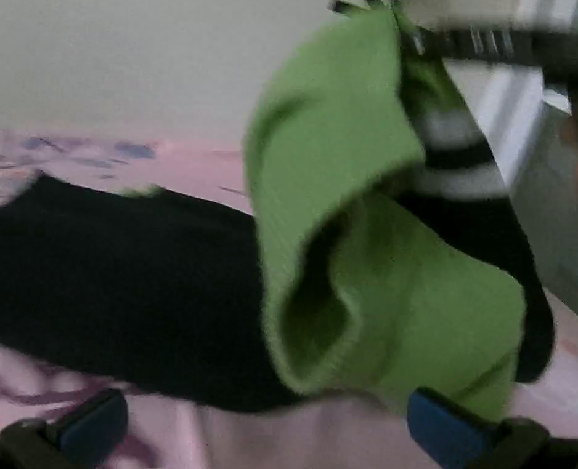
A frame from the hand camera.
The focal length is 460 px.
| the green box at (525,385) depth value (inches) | Not in frame. |
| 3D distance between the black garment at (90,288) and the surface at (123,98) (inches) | 14.1 |
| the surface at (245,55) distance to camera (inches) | 22.6 |
